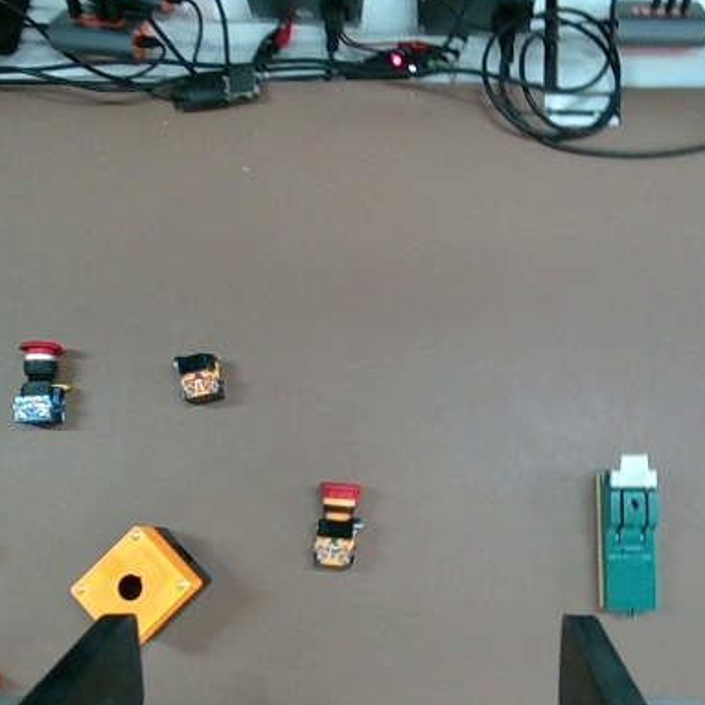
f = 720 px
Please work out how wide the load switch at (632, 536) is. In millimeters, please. 50
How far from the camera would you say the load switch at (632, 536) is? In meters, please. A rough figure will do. 0.62
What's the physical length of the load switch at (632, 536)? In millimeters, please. 137
